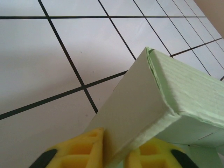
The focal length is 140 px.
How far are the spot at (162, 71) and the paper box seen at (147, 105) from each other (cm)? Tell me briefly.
Looks like 2.0 cm.
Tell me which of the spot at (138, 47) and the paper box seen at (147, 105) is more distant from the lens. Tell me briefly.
The spot at (138, 47) is farther.
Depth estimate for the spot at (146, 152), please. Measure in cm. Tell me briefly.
It's about 7.2 cm away.
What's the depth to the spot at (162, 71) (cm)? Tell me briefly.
7.2 cm, roughly.
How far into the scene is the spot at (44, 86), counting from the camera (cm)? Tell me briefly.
Looks like 13.3 cm.
